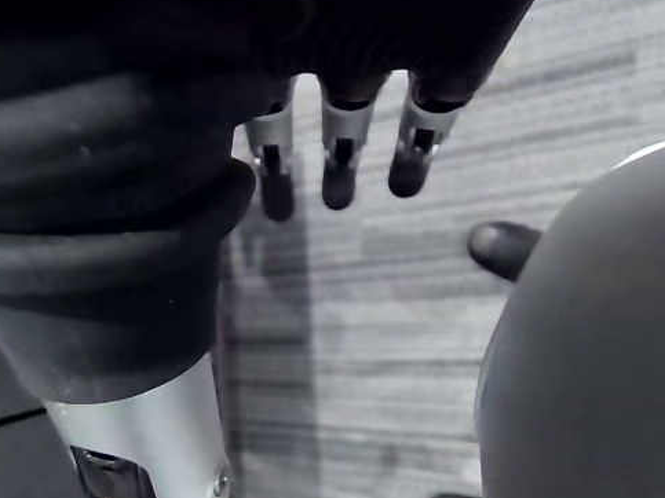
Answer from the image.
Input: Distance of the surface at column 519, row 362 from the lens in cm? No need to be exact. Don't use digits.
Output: sixteen centimetres
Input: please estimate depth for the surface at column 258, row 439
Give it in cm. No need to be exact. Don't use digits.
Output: sixty-nine centimetres
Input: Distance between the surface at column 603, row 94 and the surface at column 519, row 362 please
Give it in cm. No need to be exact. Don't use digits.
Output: forty-nine centimetres
